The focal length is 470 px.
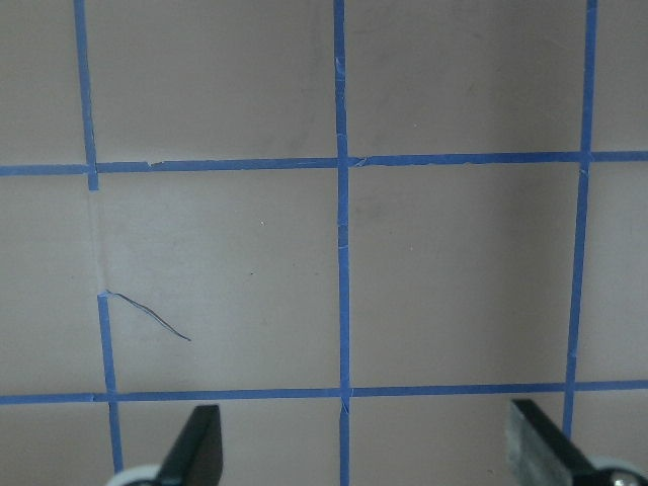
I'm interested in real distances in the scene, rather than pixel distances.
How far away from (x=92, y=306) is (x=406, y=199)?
0.336 m

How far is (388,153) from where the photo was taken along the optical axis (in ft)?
1.507

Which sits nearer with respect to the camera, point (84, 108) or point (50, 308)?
point (84, 108)

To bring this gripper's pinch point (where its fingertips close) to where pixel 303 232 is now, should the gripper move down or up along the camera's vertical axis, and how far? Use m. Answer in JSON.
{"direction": "up", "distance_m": 0.068}

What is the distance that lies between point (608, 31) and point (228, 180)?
389 mm

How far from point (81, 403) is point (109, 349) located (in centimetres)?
7.0

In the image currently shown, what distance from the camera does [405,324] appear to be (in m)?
0.486

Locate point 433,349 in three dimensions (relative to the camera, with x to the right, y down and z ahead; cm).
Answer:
(11.2, 11.1, 49.1)

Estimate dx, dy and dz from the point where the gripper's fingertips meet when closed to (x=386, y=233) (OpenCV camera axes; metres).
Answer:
(0.048, -0.067, 0.311)

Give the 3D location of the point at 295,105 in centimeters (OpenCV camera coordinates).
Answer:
(-3.0, -13.2, 45.2)

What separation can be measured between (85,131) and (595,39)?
0.495 m

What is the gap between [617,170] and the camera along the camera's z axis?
0.463 metres

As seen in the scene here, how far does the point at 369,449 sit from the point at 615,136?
406mm

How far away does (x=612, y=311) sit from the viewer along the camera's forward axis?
485 millimetres

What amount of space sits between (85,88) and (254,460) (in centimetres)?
41.6

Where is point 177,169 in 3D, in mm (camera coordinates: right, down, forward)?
(-145, -72, 460)

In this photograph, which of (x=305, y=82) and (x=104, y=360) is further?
(x=104, y=360)

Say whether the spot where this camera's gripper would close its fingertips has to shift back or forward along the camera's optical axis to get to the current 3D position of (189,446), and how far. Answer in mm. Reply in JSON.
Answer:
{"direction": "back", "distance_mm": 41}

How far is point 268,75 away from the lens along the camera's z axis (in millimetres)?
447

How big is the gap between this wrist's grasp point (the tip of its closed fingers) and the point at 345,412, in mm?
362

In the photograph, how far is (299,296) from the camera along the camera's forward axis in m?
0.481

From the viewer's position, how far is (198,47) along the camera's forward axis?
443 millimetres

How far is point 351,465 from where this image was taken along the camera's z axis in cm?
51.1

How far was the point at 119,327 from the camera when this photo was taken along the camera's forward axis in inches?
19.10

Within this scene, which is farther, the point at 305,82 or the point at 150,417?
the point at 150,417
